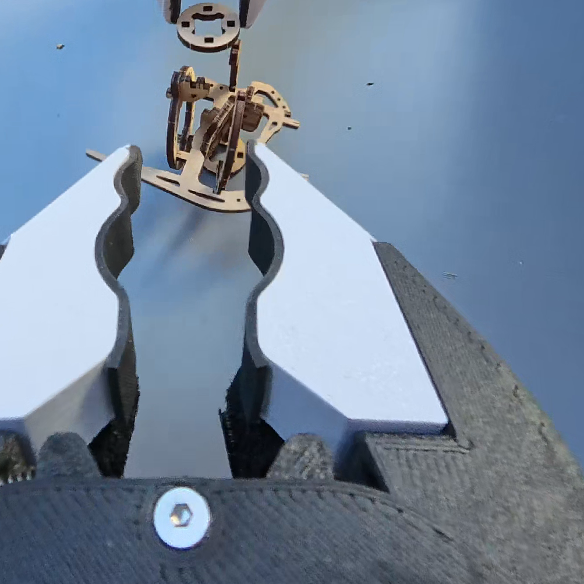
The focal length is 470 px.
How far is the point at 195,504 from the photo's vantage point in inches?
2.25

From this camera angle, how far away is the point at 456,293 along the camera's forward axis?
0.200 meters

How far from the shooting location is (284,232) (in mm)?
98

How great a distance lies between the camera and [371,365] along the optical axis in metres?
0.078

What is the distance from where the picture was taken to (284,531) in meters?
0.056

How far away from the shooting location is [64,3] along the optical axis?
0.213m

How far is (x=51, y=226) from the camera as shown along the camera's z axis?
90mm

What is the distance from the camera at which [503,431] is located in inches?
2.91

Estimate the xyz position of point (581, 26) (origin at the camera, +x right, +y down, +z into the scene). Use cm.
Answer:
(15.0, -14.3, 25.9)

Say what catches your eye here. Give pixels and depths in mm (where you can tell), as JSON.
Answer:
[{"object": "grey table", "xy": [484, 116], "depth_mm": 230}, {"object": "ring", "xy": [207, 27]}]

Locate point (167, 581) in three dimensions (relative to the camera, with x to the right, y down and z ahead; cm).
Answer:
(-1.3, 2.7, 5.1)
